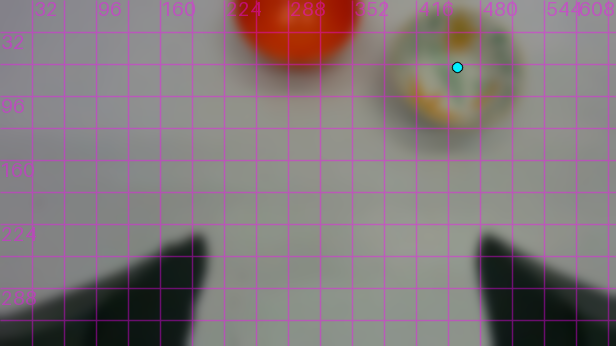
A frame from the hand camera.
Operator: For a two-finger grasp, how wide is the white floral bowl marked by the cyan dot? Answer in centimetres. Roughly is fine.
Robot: 12 cm
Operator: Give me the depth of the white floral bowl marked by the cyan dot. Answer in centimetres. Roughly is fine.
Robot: 45 cm
